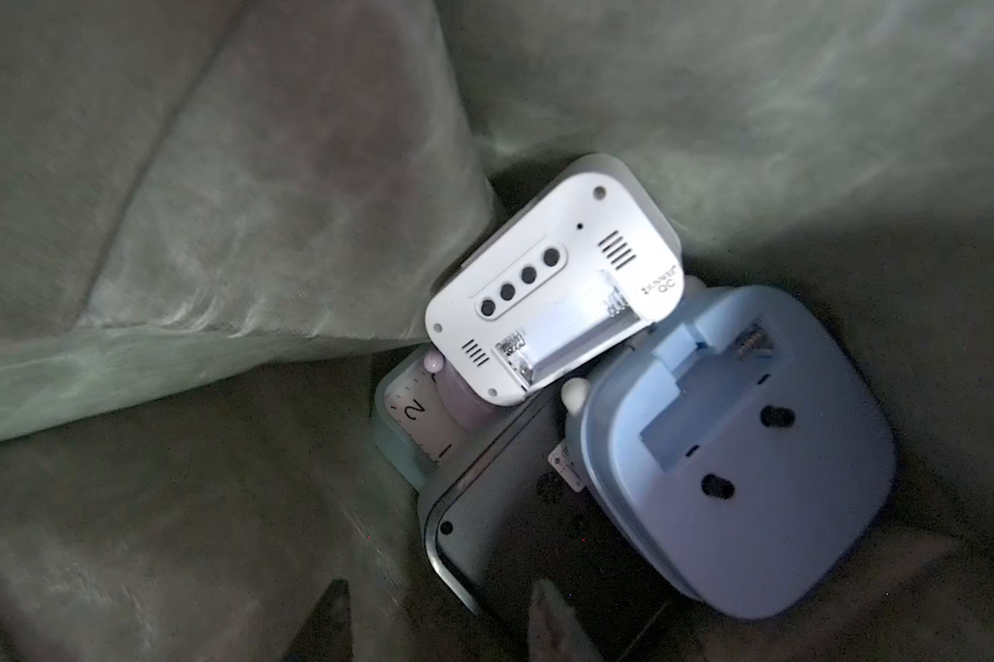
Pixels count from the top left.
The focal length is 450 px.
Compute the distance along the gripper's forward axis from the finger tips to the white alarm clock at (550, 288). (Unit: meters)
Approx. 0.095 m.
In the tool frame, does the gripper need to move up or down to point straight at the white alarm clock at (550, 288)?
Up.
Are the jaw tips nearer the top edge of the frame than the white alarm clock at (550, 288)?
No.
